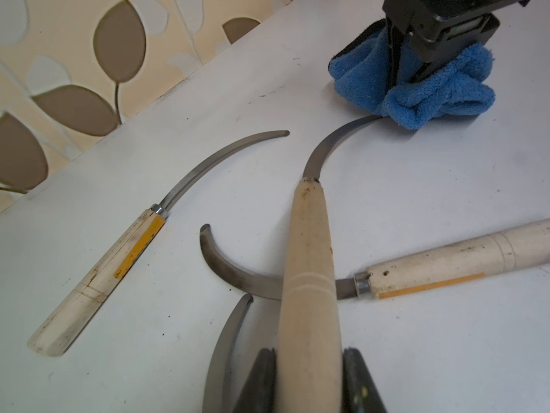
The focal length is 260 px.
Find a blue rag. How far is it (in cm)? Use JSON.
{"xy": [452, 92], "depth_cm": 22.1}
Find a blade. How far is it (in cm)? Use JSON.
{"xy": [262, 286], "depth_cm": 19.7}
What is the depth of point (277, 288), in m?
0.19
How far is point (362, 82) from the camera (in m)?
0.26
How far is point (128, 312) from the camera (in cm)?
21.7
